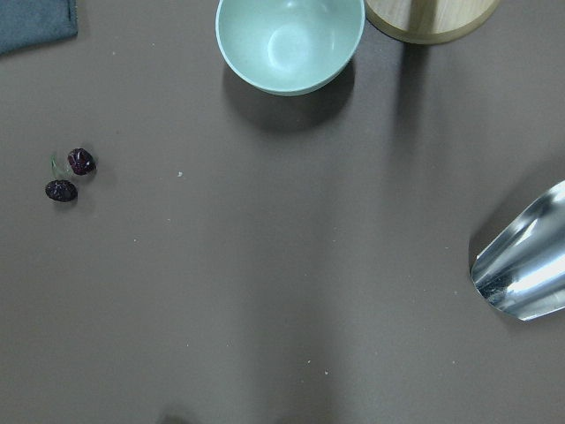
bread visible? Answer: No
What depth would a depth sensor at the camera report for the metal scoop? Tell me briefly. Not visible? Then just say "N/A". Answer: Its depth is about 35.9 cm.
Tell me the distance between pixel x=384, y=145 and pixel x=533, y=170. Tell me briefly. Answer: Around 13.7 cm, point to point.
What's the distance from my viewpoint to pixel x=6, y=140? Tell me briefly. Answer: Depth: 45.8 cm.
